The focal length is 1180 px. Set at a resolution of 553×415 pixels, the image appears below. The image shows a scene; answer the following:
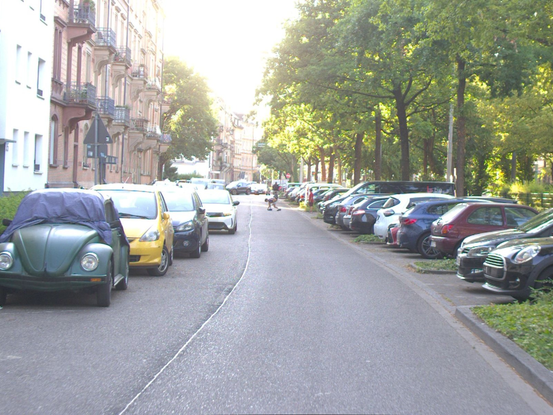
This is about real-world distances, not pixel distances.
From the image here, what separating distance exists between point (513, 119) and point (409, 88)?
1570 cm

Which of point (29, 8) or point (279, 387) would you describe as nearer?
point (279, 387)

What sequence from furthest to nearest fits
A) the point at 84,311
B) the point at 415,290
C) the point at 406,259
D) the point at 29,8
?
1. the point at 29,8
2. the point at 406,259
3. the point at 415,290
4. the point at 84,311

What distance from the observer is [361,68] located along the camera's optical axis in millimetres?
43992

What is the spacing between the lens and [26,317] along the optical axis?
46.0 feet

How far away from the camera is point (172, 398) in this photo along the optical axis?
8.73 metres

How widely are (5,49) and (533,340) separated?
29847 millimetres

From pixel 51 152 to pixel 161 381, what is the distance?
3956 cm

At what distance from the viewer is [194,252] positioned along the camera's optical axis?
80.8 ft

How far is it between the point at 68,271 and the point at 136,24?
211ft

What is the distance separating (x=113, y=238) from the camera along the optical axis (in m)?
15.4

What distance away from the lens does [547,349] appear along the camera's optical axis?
10627mm

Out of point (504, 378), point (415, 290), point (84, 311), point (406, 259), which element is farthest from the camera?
point (406, 259)

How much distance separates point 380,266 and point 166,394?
16.5 m

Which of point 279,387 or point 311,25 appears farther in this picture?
point 311,25

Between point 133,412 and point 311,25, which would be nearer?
point 133,412

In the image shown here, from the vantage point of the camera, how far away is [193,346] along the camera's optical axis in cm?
1162

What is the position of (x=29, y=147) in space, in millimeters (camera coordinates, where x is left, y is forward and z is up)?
(8967, 43242, 2154)

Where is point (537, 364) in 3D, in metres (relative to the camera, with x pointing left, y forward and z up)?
(-2.23, 10.10, -1.33)

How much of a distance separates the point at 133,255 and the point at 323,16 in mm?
30434

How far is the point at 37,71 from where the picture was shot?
4409cm

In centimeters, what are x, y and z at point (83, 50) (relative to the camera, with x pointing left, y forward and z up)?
(903, 5569, 732)

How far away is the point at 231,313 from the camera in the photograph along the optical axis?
581 inches
